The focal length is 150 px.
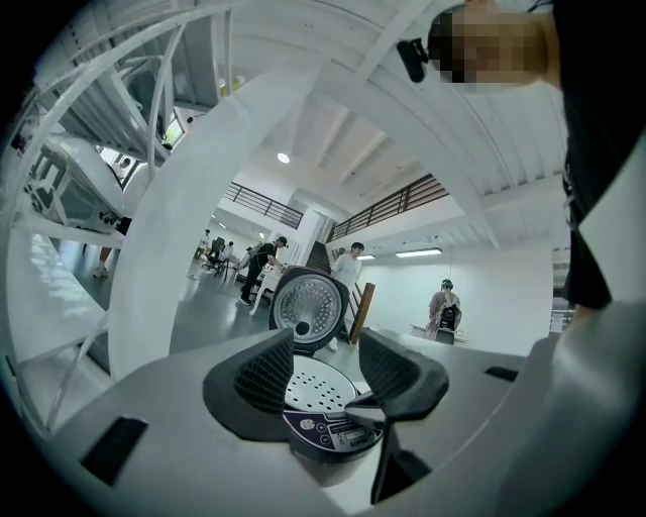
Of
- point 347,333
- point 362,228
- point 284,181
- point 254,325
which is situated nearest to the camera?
point 254,325

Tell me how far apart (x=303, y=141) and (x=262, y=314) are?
684.0 centimetres

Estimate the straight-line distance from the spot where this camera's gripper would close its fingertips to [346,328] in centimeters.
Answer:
330.3

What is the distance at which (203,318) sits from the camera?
158.0 centimetres

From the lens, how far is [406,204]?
3.104 metres

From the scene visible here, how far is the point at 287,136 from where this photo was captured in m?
5.600

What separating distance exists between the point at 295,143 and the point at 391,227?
599.7 centimetres

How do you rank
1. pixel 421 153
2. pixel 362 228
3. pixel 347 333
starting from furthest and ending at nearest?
pixel 362 228 > pixel 347 333 > pixel 421 153

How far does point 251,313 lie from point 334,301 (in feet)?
7.870

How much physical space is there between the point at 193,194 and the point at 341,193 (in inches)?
306.68

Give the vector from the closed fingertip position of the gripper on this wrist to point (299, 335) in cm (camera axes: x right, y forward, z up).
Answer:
(-9.8, 34.5, -20.4)

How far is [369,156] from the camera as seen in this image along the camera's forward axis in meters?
5.317

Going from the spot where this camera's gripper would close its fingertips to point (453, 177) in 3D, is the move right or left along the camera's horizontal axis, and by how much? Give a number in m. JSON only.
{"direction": "right", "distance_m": 1.405}

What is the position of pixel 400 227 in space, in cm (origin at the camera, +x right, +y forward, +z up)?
(147.2, 287.0, 57.7)

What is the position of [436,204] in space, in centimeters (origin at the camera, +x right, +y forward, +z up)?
(182.3, 214.8, 86.5)

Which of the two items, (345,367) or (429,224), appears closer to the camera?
(345,367)

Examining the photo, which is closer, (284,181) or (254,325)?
(254,325)

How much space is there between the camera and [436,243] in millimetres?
3045

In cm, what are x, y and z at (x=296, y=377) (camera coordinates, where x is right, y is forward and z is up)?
(-8.7, 35.9, -34.2)

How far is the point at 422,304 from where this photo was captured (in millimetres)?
3026

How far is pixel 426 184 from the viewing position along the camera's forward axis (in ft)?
8.658

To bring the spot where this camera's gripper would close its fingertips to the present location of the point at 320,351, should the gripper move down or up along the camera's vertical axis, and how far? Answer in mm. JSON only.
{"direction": "down", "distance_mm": 1348}

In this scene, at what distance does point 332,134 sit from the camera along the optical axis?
4.965 meters

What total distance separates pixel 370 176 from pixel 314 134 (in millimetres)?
3045

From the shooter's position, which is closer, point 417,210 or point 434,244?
point 417,210

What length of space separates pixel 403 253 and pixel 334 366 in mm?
2833

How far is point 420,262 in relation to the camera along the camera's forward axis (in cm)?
352.3
